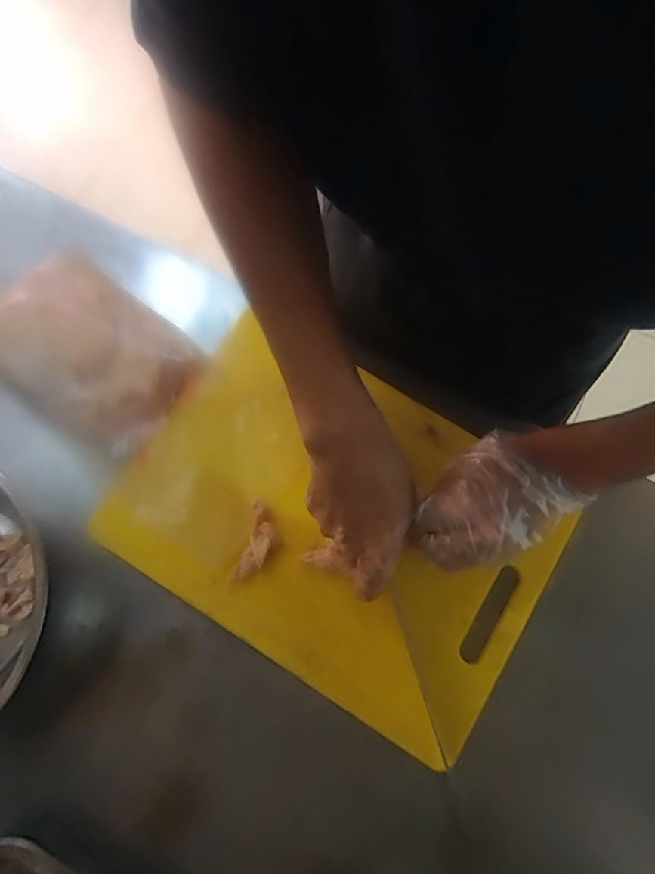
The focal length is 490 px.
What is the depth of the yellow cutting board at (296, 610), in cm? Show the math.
Edges: (170, 413), (515, 645)
True size ≈ 34.2 cm
Size in the image = √((515 − 170)² + (645 − 413)²) = 416 px
Distance from the camera = focal length × true size / size in the image = 490 × 34.2 / 416 = 40.3 cm
